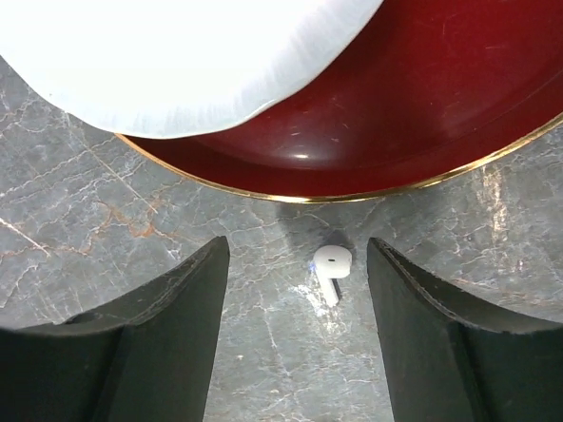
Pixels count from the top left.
- distance left right from fingers to the white plate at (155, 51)?
- 2.4 in to the left.
- How far does the hand have to reach forward to get level with the red tray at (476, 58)?
- 2.2 in.
- Side of the red tray with respect to the end effector: left or right?
- Right.
- In the direction the gripper is pointing, how far off is the white plate?
- 2.6 in.
